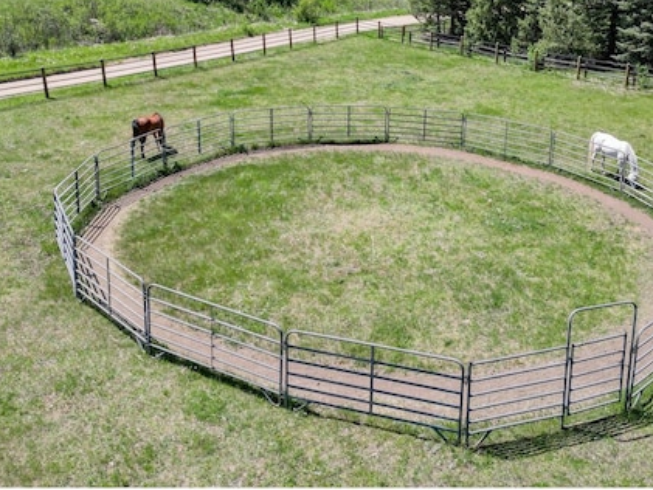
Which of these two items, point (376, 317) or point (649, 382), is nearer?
point (649, 382)

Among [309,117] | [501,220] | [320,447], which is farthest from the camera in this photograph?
[309,117]

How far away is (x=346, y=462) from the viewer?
12.6 metres

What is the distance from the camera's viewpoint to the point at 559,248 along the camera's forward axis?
19.9m

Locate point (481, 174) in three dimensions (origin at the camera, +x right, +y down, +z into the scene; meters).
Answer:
(4.79, -2.18, 24.79)

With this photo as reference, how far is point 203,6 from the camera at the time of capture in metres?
63.2

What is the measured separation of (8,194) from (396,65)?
22.7 metres

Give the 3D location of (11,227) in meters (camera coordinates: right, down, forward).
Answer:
(-7.86, -0.44, 21.07)

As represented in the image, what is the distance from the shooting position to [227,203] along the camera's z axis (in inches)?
882

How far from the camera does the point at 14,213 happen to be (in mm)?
21895

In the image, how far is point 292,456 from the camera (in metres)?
12.8

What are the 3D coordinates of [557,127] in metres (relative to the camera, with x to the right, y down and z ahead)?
(8.76, -4.45, 30.25)

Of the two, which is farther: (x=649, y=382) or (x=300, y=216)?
(x=300, y=216)

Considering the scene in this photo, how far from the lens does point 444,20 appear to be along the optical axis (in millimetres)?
55751

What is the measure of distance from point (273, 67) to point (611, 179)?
19880 mm

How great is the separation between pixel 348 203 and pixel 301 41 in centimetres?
2518

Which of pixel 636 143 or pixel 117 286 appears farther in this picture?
pixel 636 143

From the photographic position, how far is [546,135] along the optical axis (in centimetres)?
2880

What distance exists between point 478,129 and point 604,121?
5625 millimetres

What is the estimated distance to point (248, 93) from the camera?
34463mm

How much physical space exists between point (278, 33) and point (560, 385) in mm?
37739

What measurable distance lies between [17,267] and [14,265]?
12 centimetres

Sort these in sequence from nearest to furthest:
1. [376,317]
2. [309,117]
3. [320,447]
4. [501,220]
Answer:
1. [320,447]
2. [376,317]
3. [501,220]
4. [309,117]
